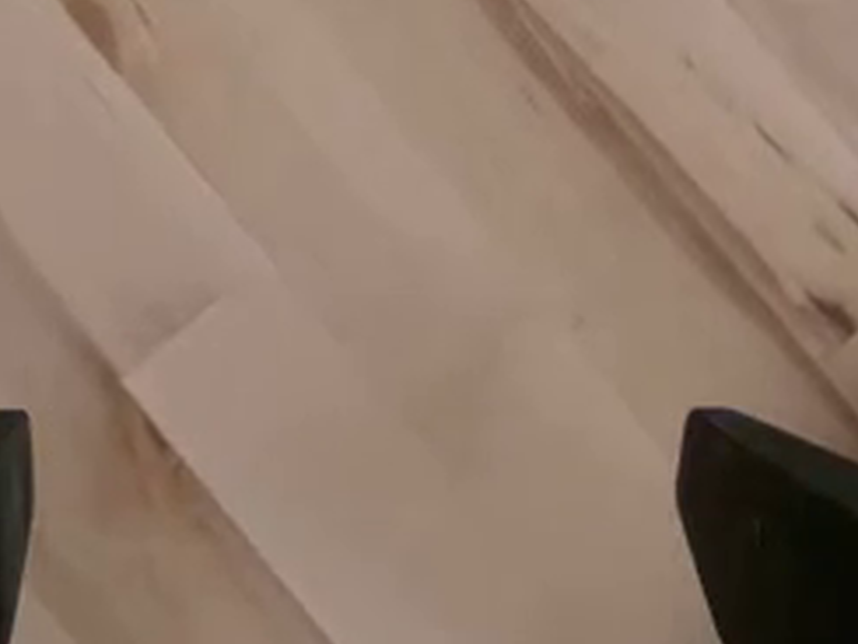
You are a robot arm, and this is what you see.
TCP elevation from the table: 166 millimetres
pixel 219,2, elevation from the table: 0 millimetres
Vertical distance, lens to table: 274 millimetres
